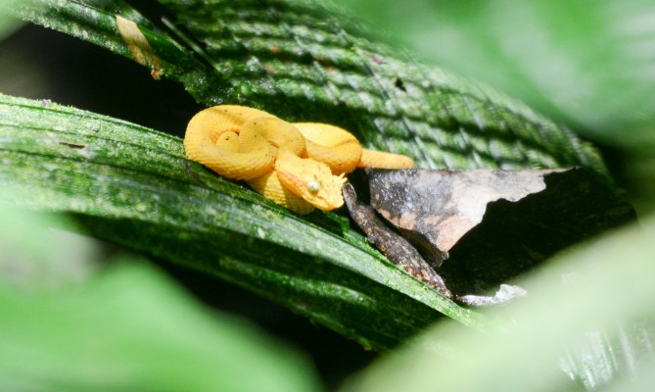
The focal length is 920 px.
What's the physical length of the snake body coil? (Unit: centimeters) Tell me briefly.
It's 10.1 cm long.
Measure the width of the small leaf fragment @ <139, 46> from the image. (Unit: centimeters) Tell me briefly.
Just about 0.9 cm.
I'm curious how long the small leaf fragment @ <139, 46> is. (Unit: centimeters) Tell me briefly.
Somewhere around 3.3 cm.
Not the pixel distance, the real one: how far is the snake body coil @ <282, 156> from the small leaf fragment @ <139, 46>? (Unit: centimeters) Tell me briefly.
Looks like 7.8 cm.
